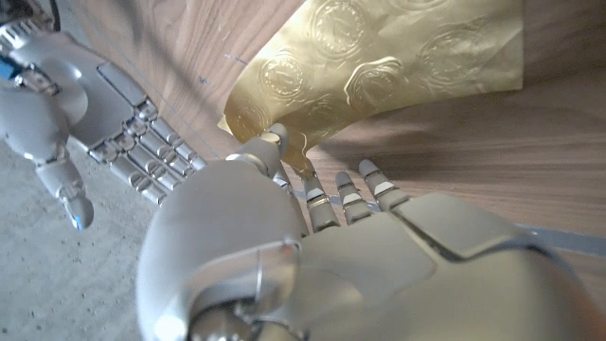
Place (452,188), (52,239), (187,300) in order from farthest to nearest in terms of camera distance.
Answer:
(52,239) > (452,188) > (187,300)

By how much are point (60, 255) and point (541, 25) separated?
90.8 centimetres

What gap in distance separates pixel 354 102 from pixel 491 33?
64 millimetres

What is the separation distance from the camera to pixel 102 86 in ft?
0.765

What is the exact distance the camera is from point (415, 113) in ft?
0.446

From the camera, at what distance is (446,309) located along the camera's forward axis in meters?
0.047

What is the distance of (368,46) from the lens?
0.359ft

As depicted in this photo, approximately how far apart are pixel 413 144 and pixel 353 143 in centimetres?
5.1

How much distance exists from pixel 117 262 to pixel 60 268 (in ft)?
0.387

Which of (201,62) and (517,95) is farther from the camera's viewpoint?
(201,62)

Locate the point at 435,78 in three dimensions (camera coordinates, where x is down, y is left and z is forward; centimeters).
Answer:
(-4.7, -7.1, 10.9)

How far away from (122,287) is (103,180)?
0.302 meters

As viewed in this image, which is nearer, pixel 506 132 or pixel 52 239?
pixel 506 132

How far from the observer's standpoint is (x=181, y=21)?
22.6cm

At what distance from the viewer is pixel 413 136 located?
149 mm

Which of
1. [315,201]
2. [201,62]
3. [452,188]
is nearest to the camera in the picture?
[315,201]

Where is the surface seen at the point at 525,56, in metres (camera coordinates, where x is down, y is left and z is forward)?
(-0.047, -0.097, 0.090)

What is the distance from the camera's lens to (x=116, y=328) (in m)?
0.635

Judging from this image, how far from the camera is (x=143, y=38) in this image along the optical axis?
0.316 metres

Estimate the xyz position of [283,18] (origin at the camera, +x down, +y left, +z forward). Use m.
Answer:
(-0.100, 0.010, 0.146)

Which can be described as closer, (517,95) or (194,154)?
(517,95)

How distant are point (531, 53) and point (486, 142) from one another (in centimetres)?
4.6

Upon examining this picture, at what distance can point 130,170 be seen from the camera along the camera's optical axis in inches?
9.42
